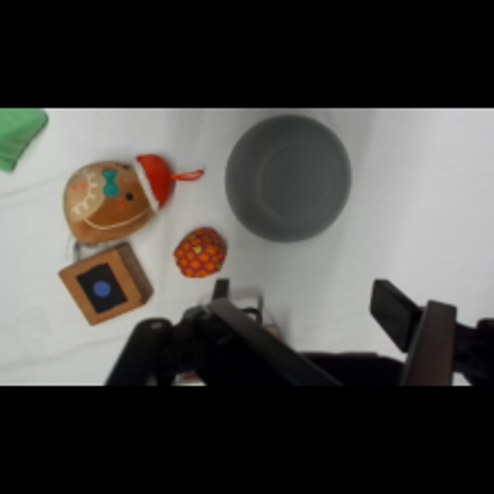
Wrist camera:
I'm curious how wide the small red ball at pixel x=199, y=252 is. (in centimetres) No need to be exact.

7 centimetres

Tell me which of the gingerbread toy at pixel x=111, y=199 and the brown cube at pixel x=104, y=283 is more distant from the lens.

The brown cube

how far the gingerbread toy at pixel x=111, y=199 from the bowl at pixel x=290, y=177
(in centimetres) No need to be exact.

21 centimetres

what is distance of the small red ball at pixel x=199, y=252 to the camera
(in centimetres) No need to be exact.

34 centimetres

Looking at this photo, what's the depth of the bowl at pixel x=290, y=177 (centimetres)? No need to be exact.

32 centimetres

